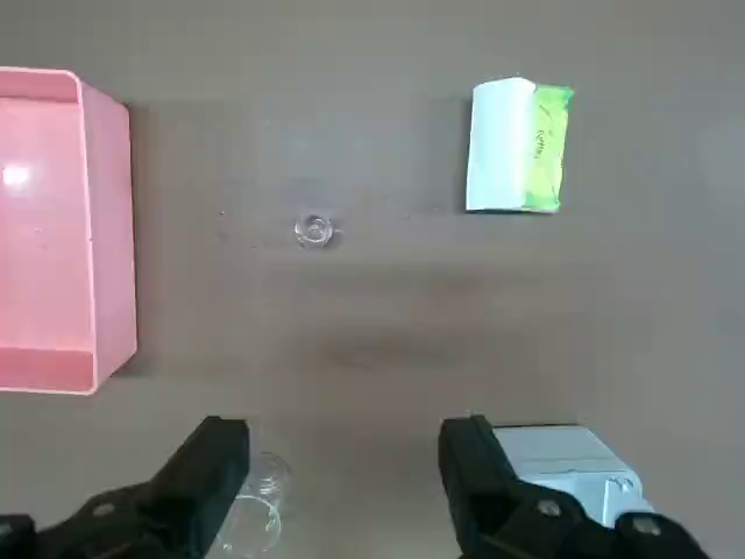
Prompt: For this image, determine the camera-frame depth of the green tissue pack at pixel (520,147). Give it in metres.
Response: 0.456 metres.

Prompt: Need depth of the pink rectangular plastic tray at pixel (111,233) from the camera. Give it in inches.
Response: 19.0 inches.

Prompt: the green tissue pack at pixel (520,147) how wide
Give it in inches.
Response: 4.0 inches.

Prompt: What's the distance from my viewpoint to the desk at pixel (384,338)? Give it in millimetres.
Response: 567 millimetres.

